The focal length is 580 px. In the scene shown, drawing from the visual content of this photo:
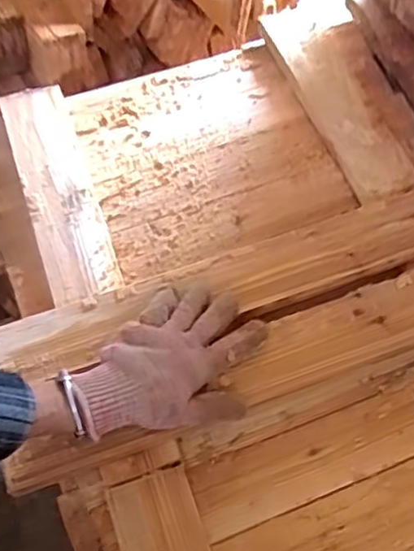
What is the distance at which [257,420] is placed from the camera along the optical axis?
538mm

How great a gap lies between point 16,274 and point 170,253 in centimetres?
16.1

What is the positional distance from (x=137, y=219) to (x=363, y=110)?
0.300 meters

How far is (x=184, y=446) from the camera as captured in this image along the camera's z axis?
527 mm

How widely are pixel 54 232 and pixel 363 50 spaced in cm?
46.7

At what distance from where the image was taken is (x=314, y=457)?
0.511 m

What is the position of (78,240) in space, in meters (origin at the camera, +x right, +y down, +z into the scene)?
(-0.132, -0.027, 0.657)

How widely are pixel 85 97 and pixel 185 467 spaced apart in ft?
1.614

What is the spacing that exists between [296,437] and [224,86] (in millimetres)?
468

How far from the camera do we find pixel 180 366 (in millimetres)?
493

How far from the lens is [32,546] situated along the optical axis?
3.875 feet

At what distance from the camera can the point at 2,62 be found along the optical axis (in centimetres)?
87.2

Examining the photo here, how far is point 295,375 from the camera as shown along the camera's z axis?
523 millimetres

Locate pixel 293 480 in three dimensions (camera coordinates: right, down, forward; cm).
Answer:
(7.9, 18.8, 49.8)

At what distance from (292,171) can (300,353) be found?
26.2 centimetres

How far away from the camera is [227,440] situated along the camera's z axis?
1.736 ft

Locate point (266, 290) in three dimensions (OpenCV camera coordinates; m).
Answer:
(0.060, 0.019, 0.574)

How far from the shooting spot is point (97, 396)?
1.547 feet
